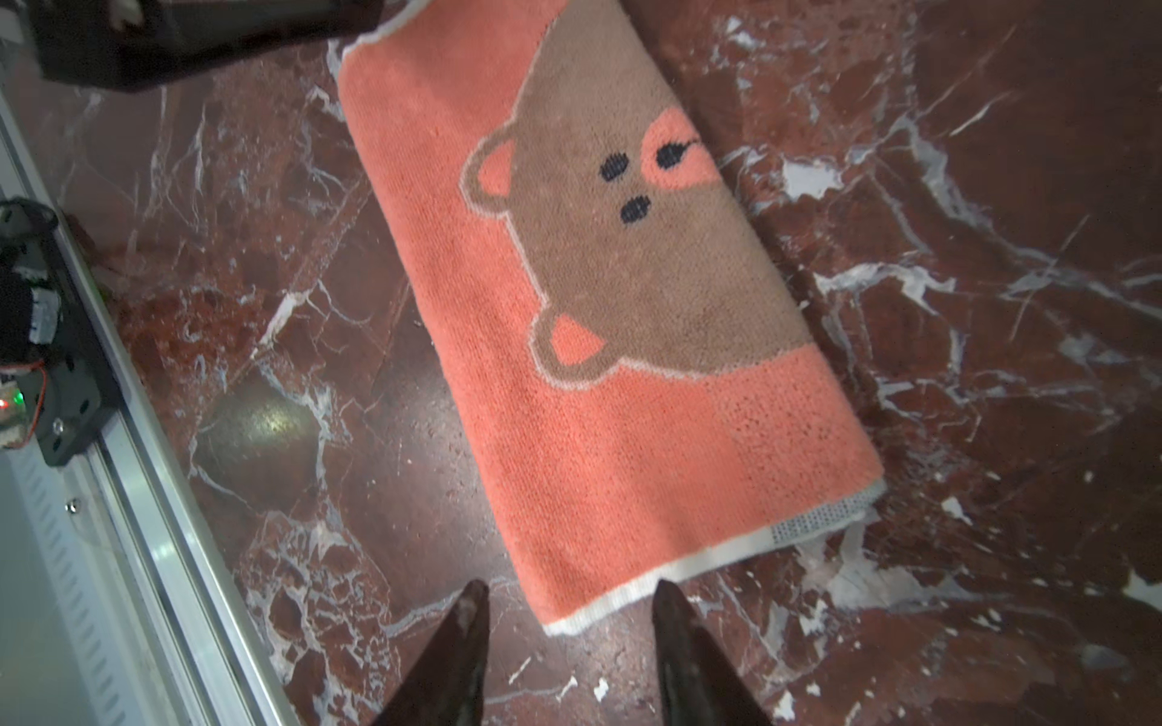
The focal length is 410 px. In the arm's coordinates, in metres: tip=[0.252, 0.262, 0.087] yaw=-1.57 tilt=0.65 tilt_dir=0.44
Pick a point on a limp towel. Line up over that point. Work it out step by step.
Limp towel: at (672, 447)
Where the gripper would land: (612, 529)
Offset right in the image: about 0.022 m
Offset up in the image: about 0.028 m
Image right, in the arm's axes = (cos(yaw), sin(yaw)) = (cos(-1.57), sin(-1.57)) = (0.001, -1.000)
Image up, in the arm's axes = (-sin(yaw), cos(yaw)) = (1.000, 0.001)
Move = offset right * image right + offset up * image up = 0.022 * (0.001, -1.000) + 0.028 * (1.000, 0.001) = (0.028, -0.022) m
Target = tip + move = (0.252, 0.262) + (0.028, -0.022) = (0.280, 0.240) m
Distance to move = sqrt(0.028^2 + (-0.022)^2) = 0.036 m
Lined up before the move (within 0.02 m)? 0.036 >= 0.02, so no
